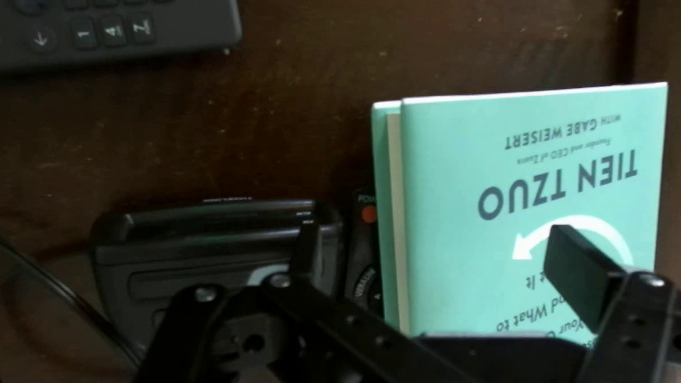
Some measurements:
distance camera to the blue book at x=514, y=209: 17.8 cm
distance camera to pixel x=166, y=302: 16.2 cm
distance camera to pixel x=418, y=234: 16.1 cm
